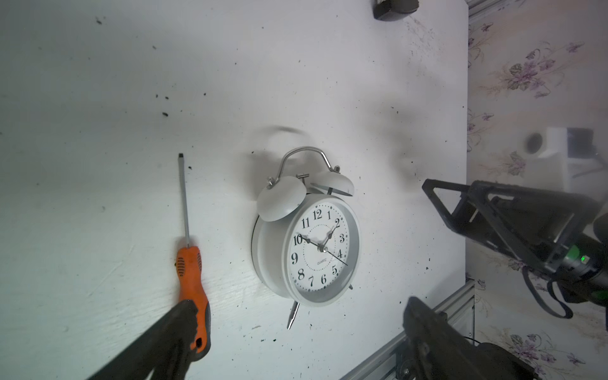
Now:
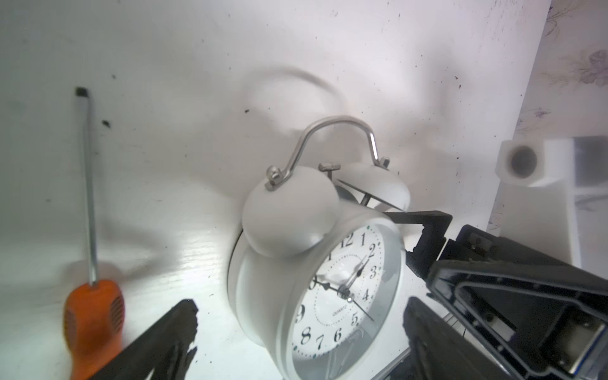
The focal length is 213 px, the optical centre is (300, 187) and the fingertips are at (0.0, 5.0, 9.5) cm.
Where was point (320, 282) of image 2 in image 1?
[304, 238]
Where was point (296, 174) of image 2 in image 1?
[282, 179]
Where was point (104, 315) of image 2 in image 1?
[195, 259]
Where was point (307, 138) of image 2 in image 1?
[284, 161]
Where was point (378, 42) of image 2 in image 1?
[325, 100]
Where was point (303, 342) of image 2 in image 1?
[300, 278]
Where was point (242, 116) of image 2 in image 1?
[250, 155]
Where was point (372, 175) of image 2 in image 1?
[328, 176]
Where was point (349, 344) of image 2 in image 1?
[333, 284]
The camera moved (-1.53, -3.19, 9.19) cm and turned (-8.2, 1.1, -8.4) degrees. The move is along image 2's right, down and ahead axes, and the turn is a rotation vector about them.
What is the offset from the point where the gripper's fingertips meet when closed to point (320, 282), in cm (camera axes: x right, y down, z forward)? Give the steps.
Same point in image 1: (304, 238)
Lens distortion: small
Without the rotation = (304, 238) rotated by (8.2, -1.1, 8.4) degrees = (295, 206)
Disparity in y = 206 - 282 = -76 px
Pixels from centre = 206 - 187 = 19 px
Depth = (focal length * move down - pixels from centre * move ahead) / disparity = (213 * (-3.19) - 19 * 9.19) / (-76) = (-679.47 - 174.61) / (-76) = -854.08 / (-76) = 11.2 cm
Right of the camera ≈ 1.0 cm
Down from the camera ≈ 4.7 cm
Offset = (right, down, depth) - fingertips = (1.0, 4.7, 11.2) - (0.0, 5.0, 9.5) = (1.0, -0.3, 1.7) cm
Between the fingers? no
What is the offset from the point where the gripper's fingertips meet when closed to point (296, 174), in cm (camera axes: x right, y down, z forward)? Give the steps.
Same point in image 1: (282, 179)
Lens distortion: small
Without the rotation = (282, 179) rotated by (8.2, -1.1, 8.4) degrees = (281, 145)
Disparity in y = 145 - 174 = -29 px
Pixels from centre = 145 - 187 = -42 px
Depth = (focal length * move down - pixels from centre * move ahead) / disparity = (213 * (-3.19) - (-42) * 9.19) / (-29) = (-679.47 - (-385.98)) / (-29) = -293.49 / (-29) = 10.1 cm
Right of the camera = (x - centre x) * depth / focal length = (296 - 300) * 10.1 / 213 = -0.2 cm
Down from the camera = (y - centre y) * depth / focal length = (174 - 187) * 10.1 / 213 = -0.6 cm
Offset = (right, down, depth) - fingertips = (-0.2, -0.6, 10.1) - (0.0, 5.0, 9.5) = (-0.2, -5.6, 0.6) cm
Between the fingers? no
